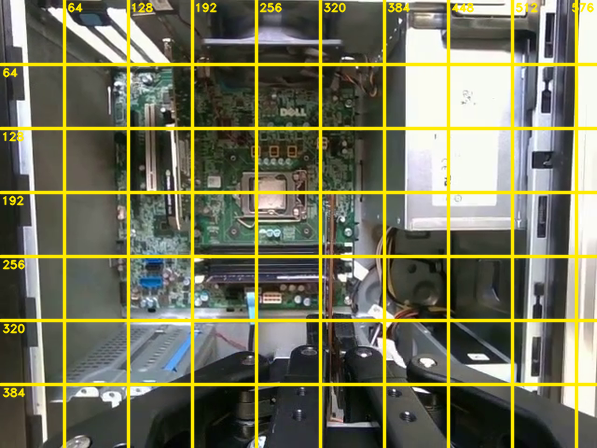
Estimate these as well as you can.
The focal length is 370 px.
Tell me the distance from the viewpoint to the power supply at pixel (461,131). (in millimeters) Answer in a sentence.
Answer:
I'd estimate 239 mm.
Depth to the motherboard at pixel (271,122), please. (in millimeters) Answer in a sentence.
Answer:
I'd say 369 mm.
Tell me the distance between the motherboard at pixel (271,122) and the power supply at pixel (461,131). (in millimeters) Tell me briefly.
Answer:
approx 191 mm
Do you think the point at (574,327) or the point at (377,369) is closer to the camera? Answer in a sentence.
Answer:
The point at (377,369) is closer to the camera.
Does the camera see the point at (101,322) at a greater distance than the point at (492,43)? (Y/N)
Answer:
Y
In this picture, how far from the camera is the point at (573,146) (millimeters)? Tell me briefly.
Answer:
226 mm.
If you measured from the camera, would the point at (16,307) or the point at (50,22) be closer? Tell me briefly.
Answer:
Should be the point at (16,307).
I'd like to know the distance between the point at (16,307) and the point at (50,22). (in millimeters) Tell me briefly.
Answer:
Somewhere around 209 mm.
